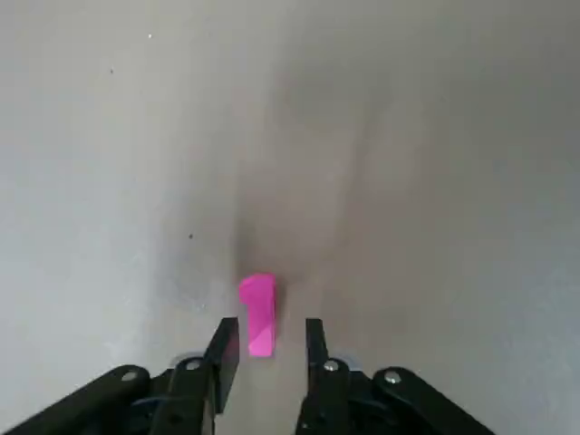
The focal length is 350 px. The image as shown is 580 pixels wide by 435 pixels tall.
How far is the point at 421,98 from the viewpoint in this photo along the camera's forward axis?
0.512ft

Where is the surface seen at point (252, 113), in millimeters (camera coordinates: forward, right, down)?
(163, -18, -50)

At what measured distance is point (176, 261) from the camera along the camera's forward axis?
0.18 metres

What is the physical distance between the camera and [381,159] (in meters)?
0.16

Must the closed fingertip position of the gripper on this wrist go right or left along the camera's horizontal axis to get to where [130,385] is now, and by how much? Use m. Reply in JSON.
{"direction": "left", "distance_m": 0.038}

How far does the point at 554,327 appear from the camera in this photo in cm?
16.7

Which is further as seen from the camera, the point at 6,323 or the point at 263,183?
the point at 6,323

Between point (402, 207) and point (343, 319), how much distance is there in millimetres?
62

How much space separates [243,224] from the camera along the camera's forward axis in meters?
0.17

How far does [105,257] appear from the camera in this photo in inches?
7.07

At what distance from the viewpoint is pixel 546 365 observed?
17.0 cm

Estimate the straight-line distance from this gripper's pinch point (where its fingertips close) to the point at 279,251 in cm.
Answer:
4.0

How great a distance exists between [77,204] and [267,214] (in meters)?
0.10

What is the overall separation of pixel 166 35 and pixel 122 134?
0.05m

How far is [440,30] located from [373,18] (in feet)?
0.10

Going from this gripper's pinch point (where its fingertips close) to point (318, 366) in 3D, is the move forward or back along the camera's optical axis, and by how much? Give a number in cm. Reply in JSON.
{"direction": "back", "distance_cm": 4.8}

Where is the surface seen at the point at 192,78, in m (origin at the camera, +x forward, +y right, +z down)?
(0.162, -0.046, -0.067)

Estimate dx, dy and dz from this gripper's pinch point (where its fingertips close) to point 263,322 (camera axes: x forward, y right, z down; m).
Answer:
(0.010, -0.005, -0.004)

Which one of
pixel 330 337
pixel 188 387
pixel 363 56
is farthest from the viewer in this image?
pixel 330 337

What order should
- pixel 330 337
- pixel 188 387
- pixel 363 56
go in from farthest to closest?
pixel 330 337 > pixel 363 56 > pixel 188 387

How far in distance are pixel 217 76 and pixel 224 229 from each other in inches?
2.82

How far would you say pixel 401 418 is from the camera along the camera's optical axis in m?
0.09

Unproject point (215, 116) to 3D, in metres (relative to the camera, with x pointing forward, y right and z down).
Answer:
(0.164, -0.036, -0.050)

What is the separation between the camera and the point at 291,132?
0.16 meters

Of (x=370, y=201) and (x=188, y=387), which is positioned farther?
(x=370, y=201)

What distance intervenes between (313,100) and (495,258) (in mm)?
113

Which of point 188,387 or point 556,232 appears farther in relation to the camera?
point 556,232
